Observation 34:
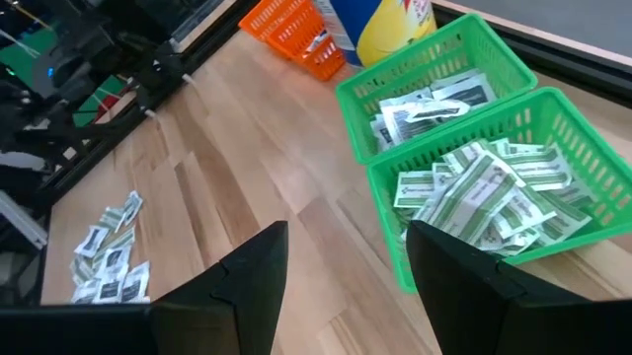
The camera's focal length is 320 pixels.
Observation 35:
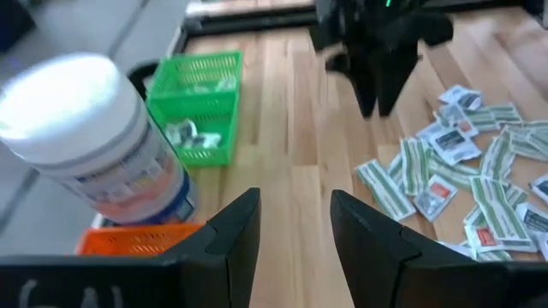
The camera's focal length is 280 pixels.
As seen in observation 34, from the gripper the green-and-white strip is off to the right.
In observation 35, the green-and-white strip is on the right.
